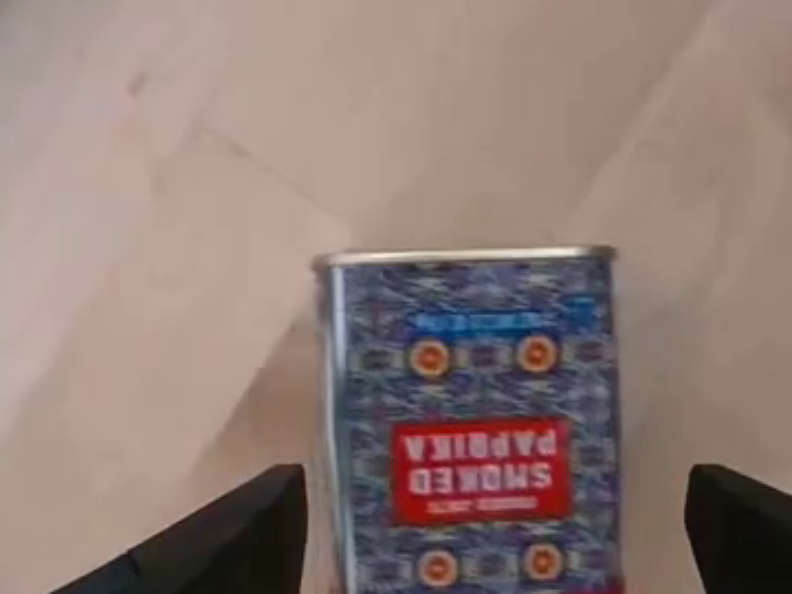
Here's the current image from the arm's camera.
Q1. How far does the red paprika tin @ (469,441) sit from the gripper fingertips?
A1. Roughly 38 mm.

